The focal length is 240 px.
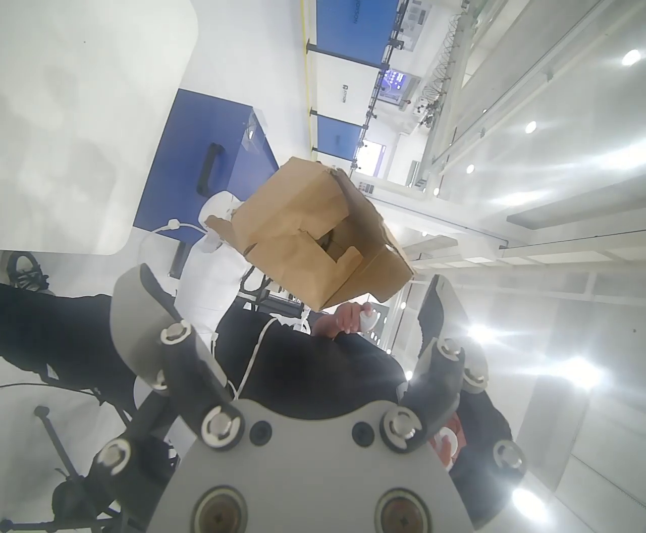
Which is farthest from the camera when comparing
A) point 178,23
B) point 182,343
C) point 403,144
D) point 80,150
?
point 403,144

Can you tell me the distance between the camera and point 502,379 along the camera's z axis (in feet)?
15.17

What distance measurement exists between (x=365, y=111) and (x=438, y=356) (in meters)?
5.23

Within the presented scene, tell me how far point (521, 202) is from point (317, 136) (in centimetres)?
439.2

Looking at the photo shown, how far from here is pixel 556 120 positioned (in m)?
3.35

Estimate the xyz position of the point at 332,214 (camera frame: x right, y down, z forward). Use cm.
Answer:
(1.3, -3.6, 16.8)

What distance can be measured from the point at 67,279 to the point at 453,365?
5.118 feet

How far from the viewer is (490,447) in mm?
64

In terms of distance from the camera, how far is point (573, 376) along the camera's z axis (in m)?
3.50

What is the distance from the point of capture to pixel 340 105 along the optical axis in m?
4.39

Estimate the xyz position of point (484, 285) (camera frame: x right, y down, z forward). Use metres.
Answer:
(4.287, 0.475, 5.939)

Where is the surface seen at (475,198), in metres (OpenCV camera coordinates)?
(3.759, -1.590, 5.494)

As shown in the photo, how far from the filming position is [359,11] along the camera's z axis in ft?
8.72

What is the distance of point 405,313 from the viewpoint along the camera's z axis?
7.03m

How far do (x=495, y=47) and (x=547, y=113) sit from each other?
222.4cm

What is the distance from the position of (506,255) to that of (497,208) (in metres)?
1.21

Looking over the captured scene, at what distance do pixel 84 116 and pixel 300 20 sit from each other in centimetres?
373.8

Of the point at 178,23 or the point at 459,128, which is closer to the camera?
the point at 178,23

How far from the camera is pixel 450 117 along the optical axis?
535.8cm

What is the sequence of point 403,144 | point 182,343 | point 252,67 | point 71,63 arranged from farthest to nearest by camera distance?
point 403,144 → point 252,67 → point 71,63 → point 182,343

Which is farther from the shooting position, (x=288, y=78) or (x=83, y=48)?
(x=288, y=78)

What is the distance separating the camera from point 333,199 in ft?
0.53

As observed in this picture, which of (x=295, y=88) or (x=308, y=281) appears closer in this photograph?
(x=308, y=281)
